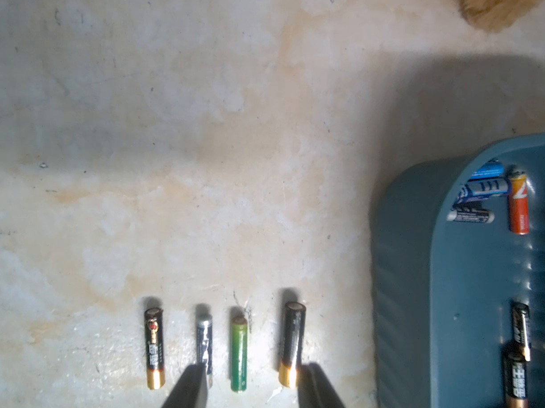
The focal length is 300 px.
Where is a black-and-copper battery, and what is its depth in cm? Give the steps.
Pixel: (293, 310)
Edge pixels: (288, 387), (295, 302)
Apparent span = sqrt((295 - 288)^2 + (387 - 302)^2) = 85 px
Actual span ≈ 5.1 cm
Depth = focal length * actual span / apparent span = 300 * 5.1 / 85 = 18.0 cm
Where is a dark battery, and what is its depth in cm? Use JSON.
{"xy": [513, 360], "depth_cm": 23.5}
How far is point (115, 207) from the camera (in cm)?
16.7
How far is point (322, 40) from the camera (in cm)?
18.2
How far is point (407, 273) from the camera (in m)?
0.160
